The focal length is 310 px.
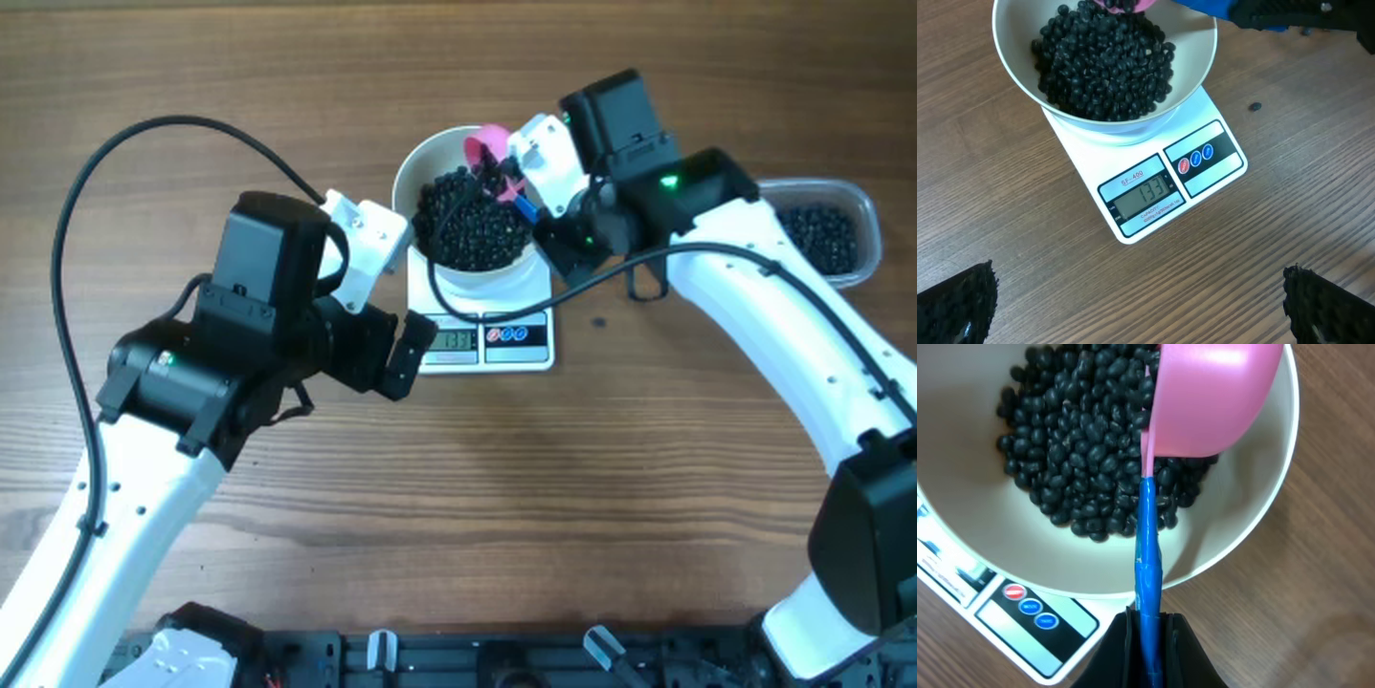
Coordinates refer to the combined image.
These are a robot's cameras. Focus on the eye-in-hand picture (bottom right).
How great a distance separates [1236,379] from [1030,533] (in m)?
0.12

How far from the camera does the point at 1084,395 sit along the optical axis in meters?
0.17

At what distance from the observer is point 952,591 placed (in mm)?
207

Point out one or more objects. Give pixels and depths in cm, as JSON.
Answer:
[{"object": "pink scoop", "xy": [1208, 392], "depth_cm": 9.7}, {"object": "beans", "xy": [1079, 449], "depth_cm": 17.0}]

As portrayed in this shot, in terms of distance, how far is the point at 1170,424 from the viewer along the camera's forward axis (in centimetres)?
10.4

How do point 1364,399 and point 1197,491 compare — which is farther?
point 1364,399

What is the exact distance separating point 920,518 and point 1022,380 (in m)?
0.11

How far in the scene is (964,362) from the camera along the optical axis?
0.15 m

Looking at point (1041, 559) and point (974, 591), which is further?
point (974, 591)

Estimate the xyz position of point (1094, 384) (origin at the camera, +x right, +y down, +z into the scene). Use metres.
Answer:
(-0.029, -0.073, 0.171)

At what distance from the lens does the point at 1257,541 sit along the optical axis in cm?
23.3

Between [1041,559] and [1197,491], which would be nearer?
[1041,559]

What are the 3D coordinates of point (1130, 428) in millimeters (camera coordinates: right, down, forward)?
(-8, -48, 170)

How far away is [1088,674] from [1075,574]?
3.29 inches

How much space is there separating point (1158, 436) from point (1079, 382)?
8.6 centimetres

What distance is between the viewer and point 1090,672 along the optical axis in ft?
0.20

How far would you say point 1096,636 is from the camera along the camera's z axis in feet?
0.67

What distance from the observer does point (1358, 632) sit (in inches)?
9.24
